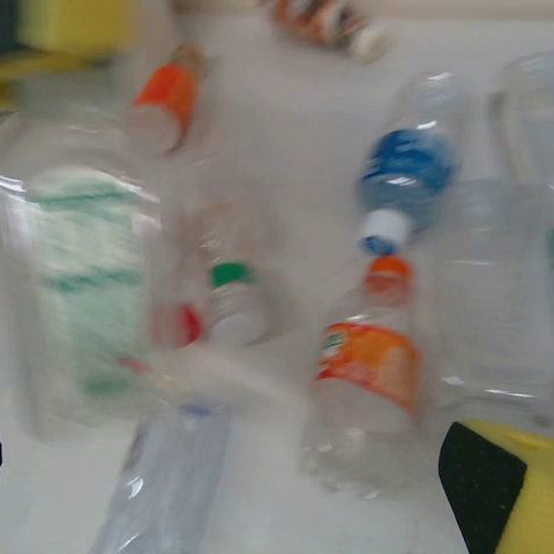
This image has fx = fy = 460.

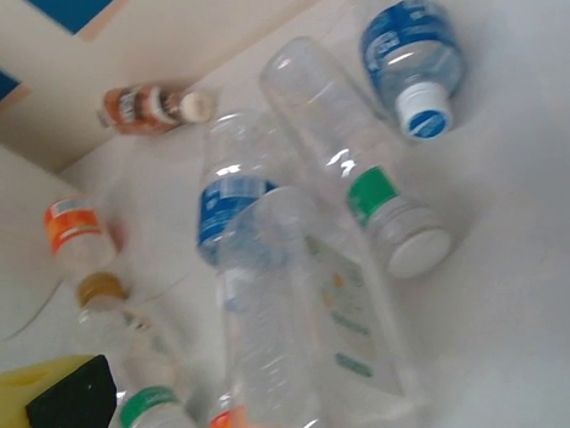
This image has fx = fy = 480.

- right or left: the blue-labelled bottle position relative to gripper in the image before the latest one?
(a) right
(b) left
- (a) right
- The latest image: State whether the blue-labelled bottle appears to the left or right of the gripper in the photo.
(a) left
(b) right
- (b) right
